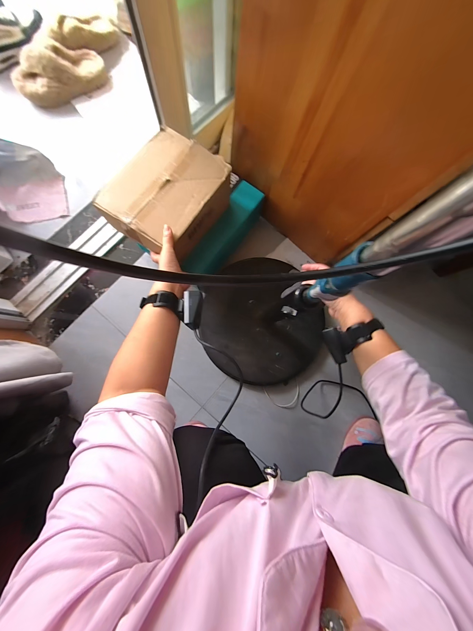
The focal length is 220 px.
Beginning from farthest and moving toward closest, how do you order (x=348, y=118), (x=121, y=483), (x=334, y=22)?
(x=348, y=118), (x=334, y=22), (x=121, y=483)

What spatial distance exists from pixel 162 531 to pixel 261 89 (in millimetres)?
663

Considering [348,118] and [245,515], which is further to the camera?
[348,118]

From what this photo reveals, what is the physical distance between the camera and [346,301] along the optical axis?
42.6cm

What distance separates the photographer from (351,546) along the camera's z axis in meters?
0.18

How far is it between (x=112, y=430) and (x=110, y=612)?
0.442 ft

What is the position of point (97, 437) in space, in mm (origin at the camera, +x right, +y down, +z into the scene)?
(-148, 130, 239)

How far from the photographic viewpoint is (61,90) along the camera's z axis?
736 mm

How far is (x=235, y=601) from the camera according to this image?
160 millimetres

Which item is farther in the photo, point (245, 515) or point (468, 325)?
point (468, 325)

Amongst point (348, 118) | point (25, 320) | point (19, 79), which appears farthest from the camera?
point (19, 79)

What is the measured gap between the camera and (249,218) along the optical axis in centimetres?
64.1

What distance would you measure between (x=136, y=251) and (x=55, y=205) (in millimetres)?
309

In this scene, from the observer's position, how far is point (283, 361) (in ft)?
2.13

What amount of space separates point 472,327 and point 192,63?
4.103 feet

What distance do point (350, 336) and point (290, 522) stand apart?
305mm

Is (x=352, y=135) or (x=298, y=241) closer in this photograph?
(x=352, y=135)

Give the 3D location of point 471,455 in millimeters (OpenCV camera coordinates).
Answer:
(243, 144, 232)

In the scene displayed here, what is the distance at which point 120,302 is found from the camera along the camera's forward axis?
696 millimetres

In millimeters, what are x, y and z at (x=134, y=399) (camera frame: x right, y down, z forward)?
(-129, 107, 284)

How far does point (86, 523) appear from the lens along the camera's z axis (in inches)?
7.06

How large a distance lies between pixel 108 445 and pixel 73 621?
4.44 inches

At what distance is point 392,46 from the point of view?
27.1 cm
